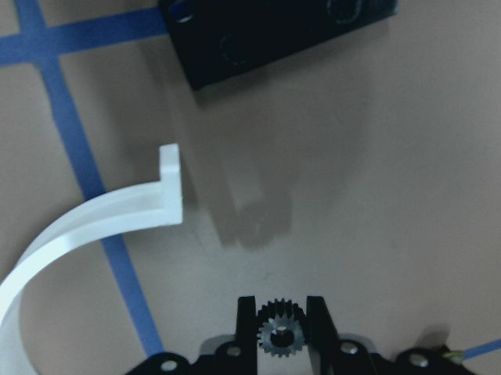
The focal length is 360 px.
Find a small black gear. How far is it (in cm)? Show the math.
Pixel: (280, 318)
Endpoints: (281, 300), (281, 355)
Apparent size = 355 - 300 = 55 px
True size ≈ 2.1 cm
Depth = focal length * true size / apparent size = 360 * 2.1 / 55 = 13.7 cm
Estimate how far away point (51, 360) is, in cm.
18.8
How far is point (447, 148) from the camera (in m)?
0.181
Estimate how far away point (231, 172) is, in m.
0.167
